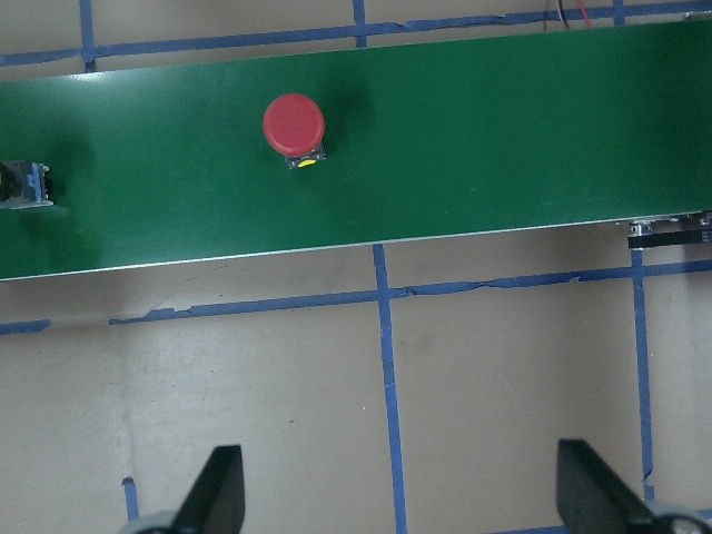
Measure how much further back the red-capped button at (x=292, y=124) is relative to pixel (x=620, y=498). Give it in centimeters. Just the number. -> 22.7
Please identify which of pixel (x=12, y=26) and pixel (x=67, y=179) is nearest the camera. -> pixel (x=67, y=179)
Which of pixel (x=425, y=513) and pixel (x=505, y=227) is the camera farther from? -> pixel (x=425, y=513)
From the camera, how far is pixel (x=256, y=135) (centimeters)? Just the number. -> 39.6
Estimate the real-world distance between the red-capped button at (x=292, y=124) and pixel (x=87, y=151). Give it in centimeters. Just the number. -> 17.1
